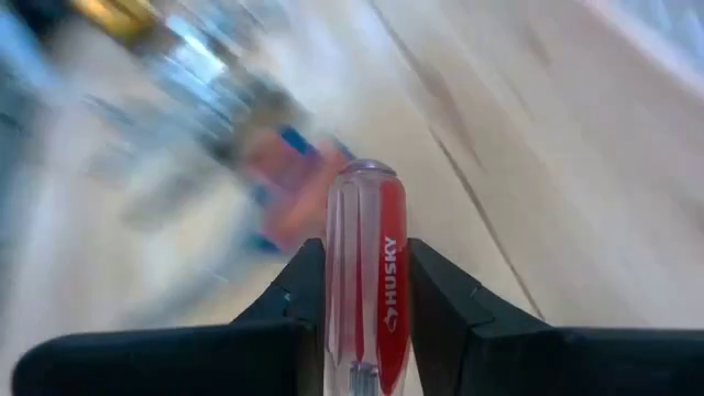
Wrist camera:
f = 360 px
Along the optical axis, the surface at (202, 198) is offset behind the surface at (590, 59) by 5 centimeters.
The estimated depth of the surface at (119, 103) from the camera is 35 centimeters.
The direct distance between the surface at (33, 37) and the surface at (145, 320) works out to 45 centimeters.
Comparing the surface at (145, 320) and the surface at (348, 373), the more distant object is the surface at (145, 320).
The surface at (700, 141) is at a depth of 17 centimeters.
Going straight from the surface at (590, 59) to the surface at (700, 141) covers 7 centimeters.
Looking through the camera, the surface at (33, 37) is about 45 centimeters away.
The surface at (119, 103) lies at a distance from the surface at (348, 373) of about 38 centimeters.
